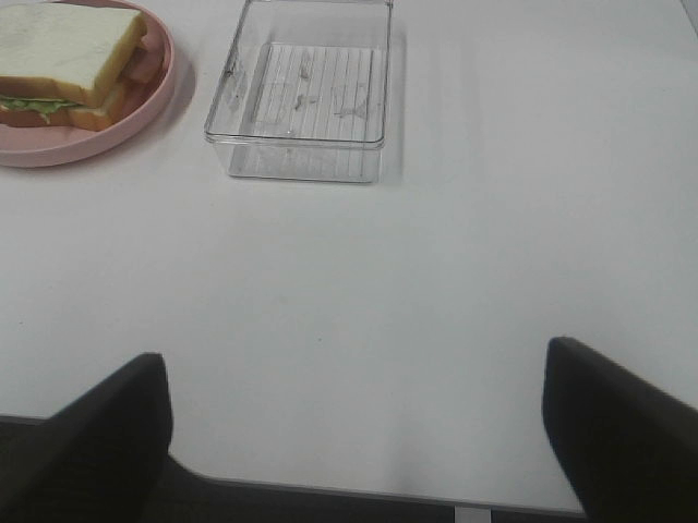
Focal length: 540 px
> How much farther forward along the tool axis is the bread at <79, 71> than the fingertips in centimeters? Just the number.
35.7
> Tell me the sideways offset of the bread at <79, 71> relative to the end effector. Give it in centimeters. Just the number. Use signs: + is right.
-20.6
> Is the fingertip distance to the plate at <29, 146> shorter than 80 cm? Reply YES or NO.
YES.
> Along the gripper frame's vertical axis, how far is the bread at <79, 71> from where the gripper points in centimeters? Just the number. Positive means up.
4.3
